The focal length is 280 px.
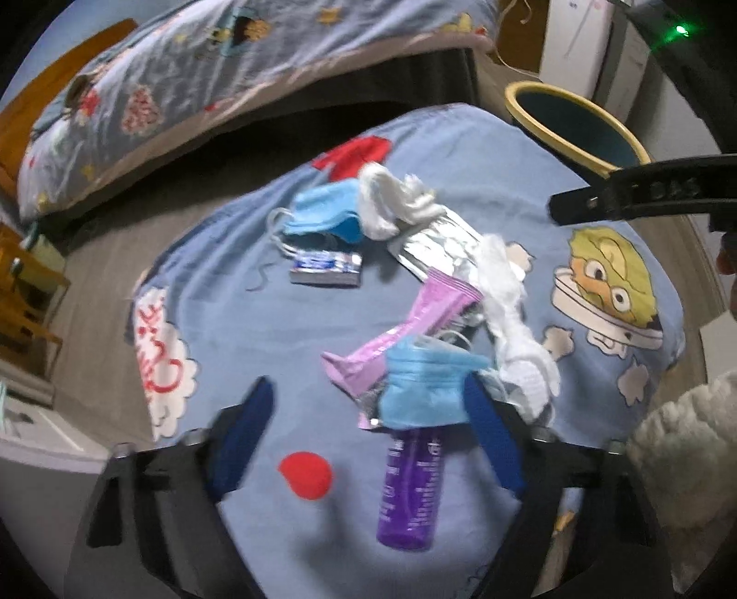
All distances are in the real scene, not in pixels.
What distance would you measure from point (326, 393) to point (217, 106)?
62.5 centimetres

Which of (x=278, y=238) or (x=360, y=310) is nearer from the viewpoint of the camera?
(x=360, y=310)

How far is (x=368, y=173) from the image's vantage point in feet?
0.623

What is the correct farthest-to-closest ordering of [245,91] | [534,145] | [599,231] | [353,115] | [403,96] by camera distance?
[353,115] > [403,96] > [245,91] > [534,145] > [599,231]

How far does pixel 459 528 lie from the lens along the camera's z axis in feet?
0.445

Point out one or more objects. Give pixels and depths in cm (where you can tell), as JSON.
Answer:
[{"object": "purple bottle", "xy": [410, 489], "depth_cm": 13.3}, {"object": "white tissue wad", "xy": [396, 198], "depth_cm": 20.7}, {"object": "fluffy white sleeve", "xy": [682, 443]}, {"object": "crumpled blue face mask", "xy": [424, 392], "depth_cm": 13.4}, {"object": "blue cartoon-print cloth", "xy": [221, 295], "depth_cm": 22.8}, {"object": "silver foil wrapper", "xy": [438, 244], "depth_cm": 21.9}]

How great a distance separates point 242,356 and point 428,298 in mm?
146

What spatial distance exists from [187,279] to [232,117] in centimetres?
46.2

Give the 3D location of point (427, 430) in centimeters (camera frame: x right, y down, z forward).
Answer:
(3.3, 7.1, 14.8)

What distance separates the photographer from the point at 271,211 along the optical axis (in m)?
0.248

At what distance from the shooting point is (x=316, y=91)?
0.466 meters

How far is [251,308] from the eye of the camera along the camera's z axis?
0.723ft

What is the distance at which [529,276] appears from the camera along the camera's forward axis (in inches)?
8.15

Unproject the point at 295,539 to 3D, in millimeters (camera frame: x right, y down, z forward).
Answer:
(-50, 160, 139)

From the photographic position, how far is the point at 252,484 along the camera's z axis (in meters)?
0.159

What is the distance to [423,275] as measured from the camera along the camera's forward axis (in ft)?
0.708

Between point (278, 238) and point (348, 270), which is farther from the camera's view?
point (278, 238)

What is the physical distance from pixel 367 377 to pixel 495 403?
0.302 feet
